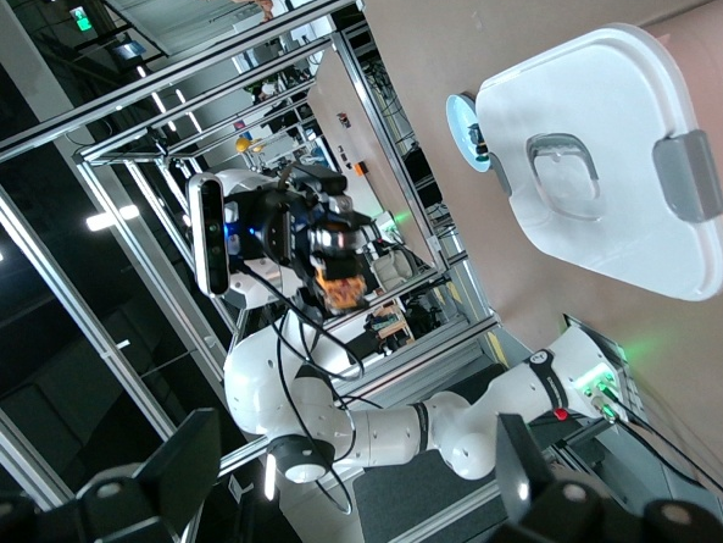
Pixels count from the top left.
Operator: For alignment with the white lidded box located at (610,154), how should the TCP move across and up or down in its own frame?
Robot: right 7.8 inches, up 4.5 inches
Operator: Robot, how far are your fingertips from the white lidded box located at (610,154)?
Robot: 13.3 inches
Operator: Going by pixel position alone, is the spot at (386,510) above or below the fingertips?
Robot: below
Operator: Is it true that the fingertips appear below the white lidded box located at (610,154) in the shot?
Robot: yes
